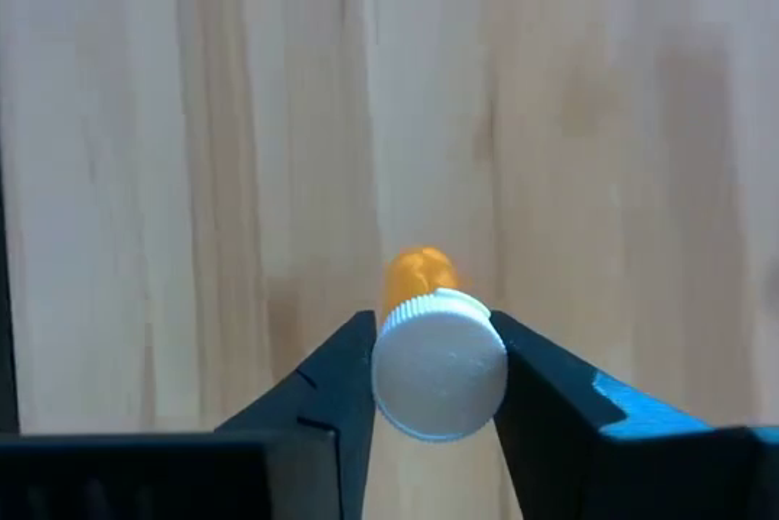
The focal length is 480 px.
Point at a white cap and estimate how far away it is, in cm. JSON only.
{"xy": [439, 351], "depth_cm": 8.1}
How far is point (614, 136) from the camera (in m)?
0.168
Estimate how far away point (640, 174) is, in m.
0.168
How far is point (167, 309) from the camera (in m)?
0.171
